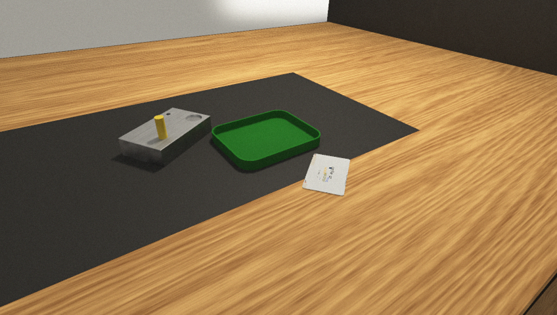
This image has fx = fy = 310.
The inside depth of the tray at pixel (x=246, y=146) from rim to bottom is 14 mm.
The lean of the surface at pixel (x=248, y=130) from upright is 90°.
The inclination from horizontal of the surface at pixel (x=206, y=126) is 90°.
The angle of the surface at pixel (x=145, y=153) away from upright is 0°.
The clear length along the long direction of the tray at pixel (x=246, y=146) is 142 mm.
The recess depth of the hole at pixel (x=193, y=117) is 4 mm.
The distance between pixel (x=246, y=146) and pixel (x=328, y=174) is 138 mm.
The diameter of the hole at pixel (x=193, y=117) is 26 mm.
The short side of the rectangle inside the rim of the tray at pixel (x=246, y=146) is 118 mm.
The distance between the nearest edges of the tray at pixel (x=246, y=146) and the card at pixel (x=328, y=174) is 14 mm.
